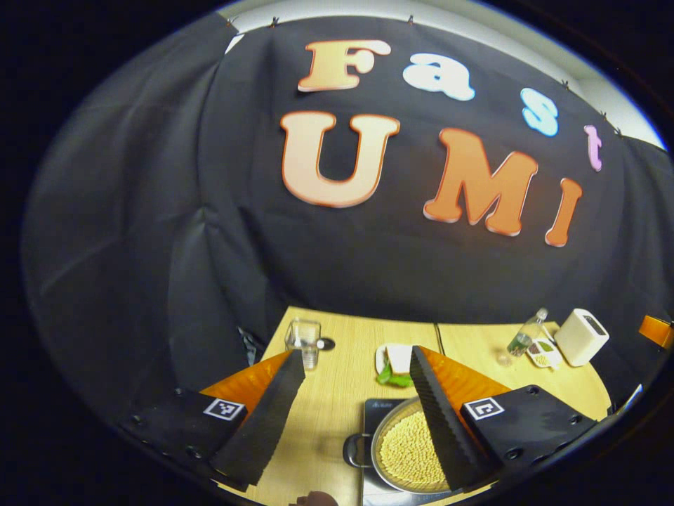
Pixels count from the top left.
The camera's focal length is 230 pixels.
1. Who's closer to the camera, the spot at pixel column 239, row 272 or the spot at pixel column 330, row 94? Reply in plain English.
The spot at pixel column 330, row 94 is the nearer one.
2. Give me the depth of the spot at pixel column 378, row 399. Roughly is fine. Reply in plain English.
34 cm or so.
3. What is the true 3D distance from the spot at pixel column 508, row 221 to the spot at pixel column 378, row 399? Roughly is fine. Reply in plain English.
My estimate is 62 cm.
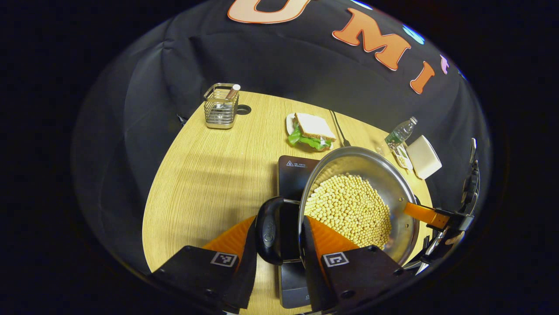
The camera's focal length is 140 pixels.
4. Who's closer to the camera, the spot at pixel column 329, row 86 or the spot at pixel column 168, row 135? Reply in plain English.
The spot at pixel column 329, row 86 is the nearer one.
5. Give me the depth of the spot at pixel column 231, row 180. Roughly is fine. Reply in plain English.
23 cm or so.
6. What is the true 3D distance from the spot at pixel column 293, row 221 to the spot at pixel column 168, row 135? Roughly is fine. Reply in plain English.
My estimate is 82 cm.
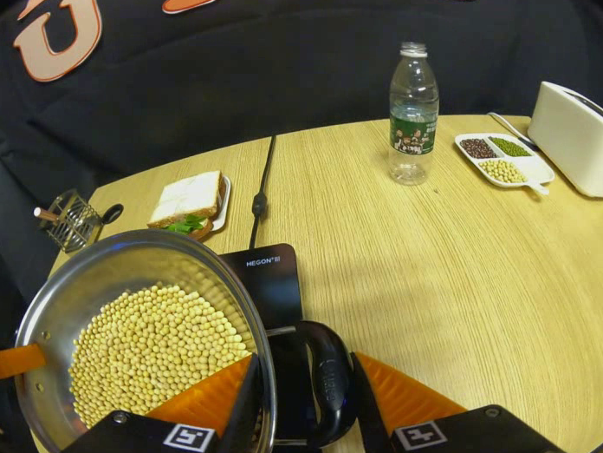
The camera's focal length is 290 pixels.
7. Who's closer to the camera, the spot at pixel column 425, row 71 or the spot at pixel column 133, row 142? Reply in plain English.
The spot at pixel column 425, row 71 is the nearer one.
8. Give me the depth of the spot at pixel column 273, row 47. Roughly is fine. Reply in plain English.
44 cm or so.
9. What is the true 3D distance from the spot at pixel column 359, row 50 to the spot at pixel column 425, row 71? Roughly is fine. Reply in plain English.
My estimate is 29 cm.
